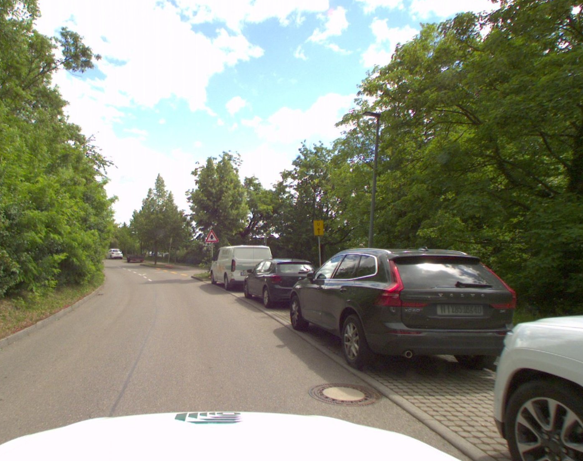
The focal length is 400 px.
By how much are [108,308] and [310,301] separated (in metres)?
7.29

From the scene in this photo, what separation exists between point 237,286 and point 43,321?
9.59 meters

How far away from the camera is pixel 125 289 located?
58.9ft

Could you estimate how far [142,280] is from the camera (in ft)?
76.8

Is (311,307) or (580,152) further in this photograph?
(580,152)

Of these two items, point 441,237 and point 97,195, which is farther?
point 97,195

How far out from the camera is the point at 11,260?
24.4 feet

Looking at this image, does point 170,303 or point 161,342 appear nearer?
point 161,342

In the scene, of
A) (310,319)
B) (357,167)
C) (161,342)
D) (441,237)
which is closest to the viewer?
(161,342)

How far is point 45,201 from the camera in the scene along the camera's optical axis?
1022 centimetres

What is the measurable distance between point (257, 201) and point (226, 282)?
24953 millimetres

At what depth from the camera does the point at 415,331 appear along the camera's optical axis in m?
5.13

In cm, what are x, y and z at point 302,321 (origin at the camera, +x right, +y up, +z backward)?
(15, -182, -830)

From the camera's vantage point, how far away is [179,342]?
7.04 m

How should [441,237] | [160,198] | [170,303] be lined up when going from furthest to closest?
[160,198] → [441,237] → [170,303]

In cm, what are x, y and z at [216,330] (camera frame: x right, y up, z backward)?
(-162, -210, -834)

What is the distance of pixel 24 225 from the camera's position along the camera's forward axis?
836cm

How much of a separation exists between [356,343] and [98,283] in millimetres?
16264

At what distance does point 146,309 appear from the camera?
38.3 feet

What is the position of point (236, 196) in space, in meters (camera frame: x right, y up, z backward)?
(-3.51, 2.02, -24.72)

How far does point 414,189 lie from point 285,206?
3157 centimetres

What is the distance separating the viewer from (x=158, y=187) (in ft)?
136

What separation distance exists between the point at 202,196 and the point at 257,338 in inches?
699
